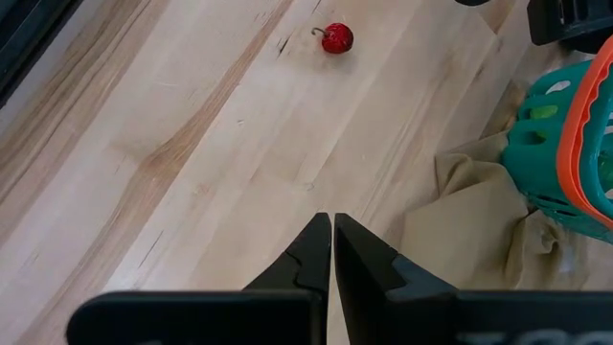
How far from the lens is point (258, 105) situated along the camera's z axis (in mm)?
221

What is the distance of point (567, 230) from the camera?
0.367 m

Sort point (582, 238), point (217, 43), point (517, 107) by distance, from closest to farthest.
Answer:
1. point (217, 43)
2. point (517, 107)
3. point (582, 238)

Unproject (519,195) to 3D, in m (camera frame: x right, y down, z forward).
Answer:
(0.216, 0.020, 0.314)

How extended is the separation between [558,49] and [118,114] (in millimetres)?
443

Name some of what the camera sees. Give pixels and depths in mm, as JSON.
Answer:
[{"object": "small red cherry", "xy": [335, 39], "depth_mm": 225}]

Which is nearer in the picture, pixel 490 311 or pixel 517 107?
pixel 490 311

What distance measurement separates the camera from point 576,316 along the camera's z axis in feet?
0.118

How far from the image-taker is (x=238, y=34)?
21.0 cm

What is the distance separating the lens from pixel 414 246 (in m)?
0.259

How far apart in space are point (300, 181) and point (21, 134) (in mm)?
170

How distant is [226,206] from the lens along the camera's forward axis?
0.721 ft

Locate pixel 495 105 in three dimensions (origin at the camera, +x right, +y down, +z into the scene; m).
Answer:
(0.193, -0.072, 0.317)

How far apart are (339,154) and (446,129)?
0.118m

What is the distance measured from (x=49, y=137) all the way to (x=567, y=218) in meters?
0.442

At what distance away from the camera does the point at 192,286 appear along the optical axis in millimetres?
216

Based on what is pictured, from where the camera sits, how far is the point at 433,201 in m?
0.297

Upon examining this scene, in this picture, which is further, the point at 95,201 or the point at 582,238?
the point at 582,238
